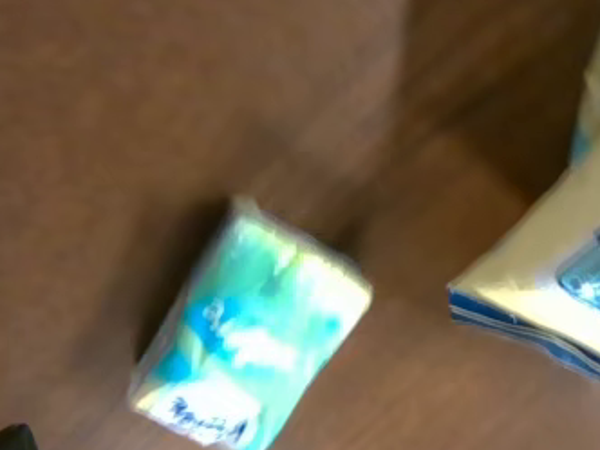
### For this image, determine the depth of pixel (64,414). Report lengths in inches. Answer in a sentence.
From the viewpoint of this photo, pixel (64,414) is 8.4 inches away.

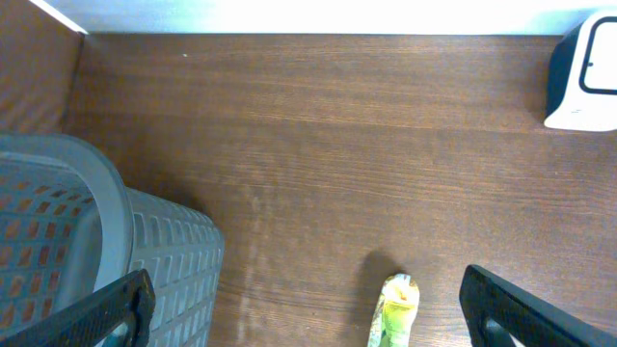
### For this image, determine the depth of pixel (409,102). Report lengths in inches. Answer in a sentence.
From the viewpoint of this photo, pixel (409,102) is 18.5 inches away.

